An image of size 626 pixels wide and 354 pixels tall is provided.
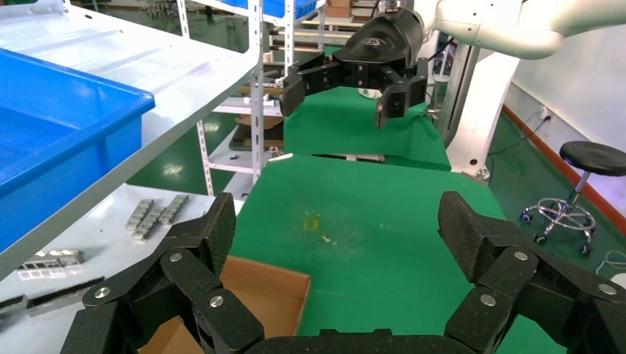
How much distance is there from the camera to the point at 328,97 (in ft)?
4.589

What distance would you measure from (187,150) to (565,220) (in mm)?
2762

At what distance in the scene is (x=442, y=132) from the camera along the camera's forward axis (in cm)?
195.2

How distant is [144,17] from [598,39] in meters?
5.262

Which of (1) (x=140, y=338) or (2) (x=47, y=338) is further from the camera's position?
(2) (x=47, y=338)

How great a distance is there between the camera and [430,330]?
1.656 feet

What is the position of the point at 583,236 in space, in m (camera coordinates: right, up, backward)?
(1.715, -0.353, -2.021)

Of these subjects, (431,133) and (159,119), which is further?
(431,133)

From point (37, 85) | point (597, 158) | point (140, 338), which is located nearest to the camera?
point (140, 338)

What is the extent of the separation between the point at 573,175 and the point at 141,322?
3188 millimetres

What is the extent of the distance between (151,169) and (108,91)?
84.38 inches

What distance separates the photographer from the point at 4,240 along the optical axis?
233 millimetres

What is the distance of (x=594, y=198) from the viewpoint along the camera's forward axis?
2270 mm

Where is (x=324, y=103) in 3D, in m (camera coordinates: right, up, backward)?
(0.045, 0.327, -1.356)

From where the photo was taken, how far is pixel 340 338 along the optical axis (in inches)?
2.82

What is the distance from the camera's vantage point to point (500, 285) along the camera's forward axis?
92mm

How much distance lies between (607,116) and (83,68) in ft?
9.799

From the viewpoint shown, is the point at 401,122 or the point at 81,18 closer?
the point at 81,18

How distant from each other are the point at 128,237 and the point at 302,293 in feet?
1.719

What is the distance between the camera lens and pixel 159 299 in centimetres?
9.8

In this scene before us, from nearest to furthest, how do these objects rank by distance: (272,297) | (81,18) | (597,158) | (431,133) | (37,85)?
(37,85), (272,297), (81,18), (431,133), (597,158)

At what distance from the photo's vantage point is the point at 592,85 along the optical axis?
238.6 cm

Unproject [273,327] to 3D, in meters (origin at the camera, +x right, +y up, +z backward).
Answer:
(-0.061, -0.225, -0.489)
